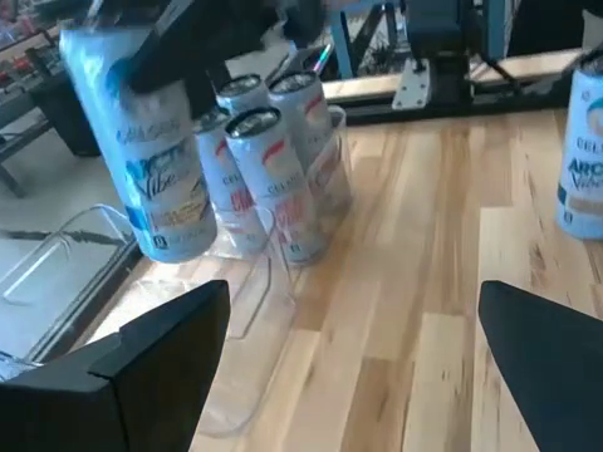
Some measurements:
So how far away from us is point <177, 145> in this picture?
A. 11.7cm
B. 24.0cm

B. 24.0cm

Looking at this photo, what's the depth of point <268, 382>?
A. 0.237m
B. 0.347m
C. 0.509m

B. 0.347m

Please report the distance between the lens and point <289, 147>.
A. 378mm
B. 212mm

A. 378mm

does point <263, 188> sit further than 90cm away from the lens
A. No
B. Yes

A. No

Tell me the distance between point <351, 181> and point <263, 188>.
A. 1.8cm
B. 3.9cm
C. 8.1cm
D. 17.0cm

D. 17.0cm

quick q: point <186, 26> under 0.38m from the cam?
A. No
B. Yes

B. Yes

